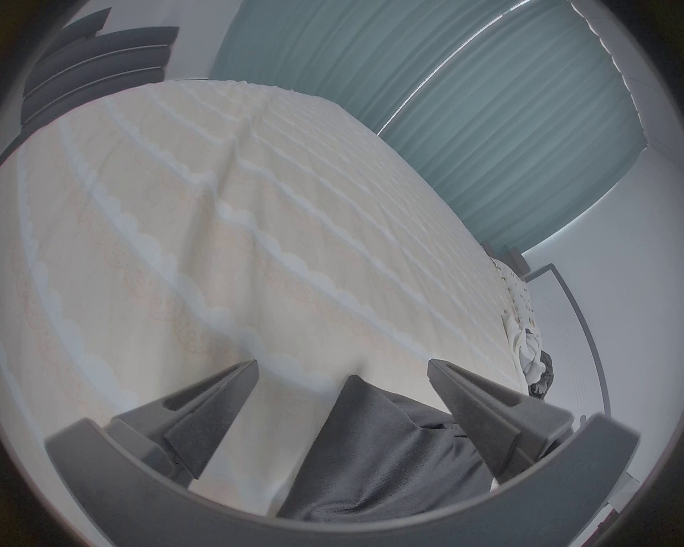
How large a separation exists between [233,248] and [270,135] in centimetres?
22.9

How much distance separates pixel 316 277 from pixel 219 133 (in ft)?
0.749

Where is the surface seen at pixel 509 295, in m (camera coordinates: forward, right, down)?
(0.920, 1.083, 0.138)

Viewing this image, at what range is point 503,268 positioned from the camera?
3.553 ft

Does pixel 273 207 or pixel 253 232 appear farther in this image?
pixel 273 207

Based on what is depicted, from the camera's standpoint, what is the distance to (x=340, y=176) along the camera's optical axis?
11.51 inches

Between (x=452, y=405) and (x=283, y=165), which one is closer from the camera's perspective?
(x=452, y=405)

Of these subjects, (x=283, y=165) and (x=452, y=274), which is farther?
(x=452, y=274)

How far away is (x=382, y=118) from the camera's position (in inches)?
40.88

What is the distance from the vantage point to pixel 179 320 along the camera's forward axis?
0.084 m

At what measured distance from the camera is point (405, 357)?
17.8cm

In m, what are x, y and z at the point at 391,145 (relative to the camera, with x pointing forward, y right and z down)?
(1.157, 0.377, -0.944)

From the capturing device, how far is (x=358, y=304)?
0.175 metres

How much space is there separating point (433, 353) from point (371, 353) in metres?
0.110

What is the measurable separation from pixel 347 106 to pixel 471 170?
102.6 cm

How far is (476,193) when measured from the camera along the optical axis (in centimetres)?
118.8

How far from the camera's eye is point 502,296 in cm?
77.7

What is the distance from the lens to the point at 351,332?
0.507 feet

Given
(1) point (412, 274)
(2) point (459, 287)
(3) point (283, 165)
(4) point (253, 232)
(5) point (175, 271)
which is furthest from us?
(2) point (459, 287)

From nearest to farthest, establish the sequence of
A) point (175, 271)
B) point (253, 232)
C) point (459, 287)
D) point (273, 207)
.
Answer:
1. point (175, 271)
2. point (253, 232)
3. point (273, 207)
4. point (459, 287)

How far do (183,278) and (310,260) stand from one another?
103 mm

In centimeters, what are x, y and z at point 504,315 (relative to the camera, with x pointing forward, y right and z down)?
(55.7, 63.3, 16.2)

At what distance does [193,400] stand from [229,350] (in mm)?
51
